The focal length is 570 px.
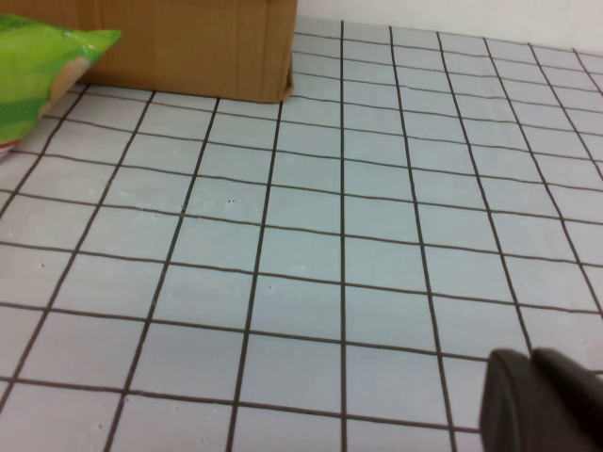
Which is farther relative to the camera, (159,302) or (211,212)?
(211,212)

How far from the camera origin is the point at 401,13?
556 mm

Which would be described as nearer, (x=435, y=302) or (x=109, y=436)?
(x=109, y=436)

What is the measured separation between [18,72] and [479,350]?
11.02 inches

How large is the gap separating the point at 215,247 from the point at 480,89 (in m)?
0.301

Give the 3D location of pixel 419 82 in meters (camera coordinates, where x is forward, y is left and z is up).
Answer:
(0.494, -0.104, 0.134)

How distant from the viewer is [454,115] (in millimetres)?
460

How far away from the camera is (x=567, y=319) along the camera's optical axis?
0.313 m

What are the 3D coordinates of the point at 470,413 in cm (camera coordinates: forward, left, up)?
(26.3, -7.8, -8.0)

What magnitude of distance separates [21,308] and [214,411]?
0.108 metres

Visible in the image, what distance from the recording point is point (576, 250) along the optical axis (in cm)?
35.7

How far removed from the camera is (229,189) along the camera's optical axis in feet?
1.176

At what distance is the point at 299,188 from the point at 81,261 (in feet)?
0.457

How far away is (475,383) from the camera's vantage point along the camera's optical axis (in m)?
0.275

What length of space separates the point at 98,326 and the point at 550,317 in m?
0.235

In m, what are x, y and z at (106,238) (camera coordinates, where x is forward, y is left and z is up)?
(0.315, 0.105, 0.000)

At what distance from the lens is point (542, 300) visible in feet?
1.054

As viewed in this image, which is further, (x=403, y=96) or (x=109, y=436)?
(x=403, y=96)

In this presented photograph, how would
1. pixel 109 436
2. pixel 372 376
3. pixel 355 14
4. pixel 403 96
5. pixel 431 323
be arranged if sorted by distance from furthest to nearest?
pixel 355 14 → pixel 403 96 → pixel 431 323 → pixel 372 376 → pixel 109 436

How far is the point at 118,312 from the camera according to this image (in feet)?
0.918

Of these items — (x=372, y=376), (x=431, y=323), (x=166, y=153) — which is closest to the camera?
(x=372, y=376)

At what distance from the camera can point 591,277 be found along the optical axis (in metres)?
0.340

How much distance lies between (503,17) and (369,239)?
34.2cm
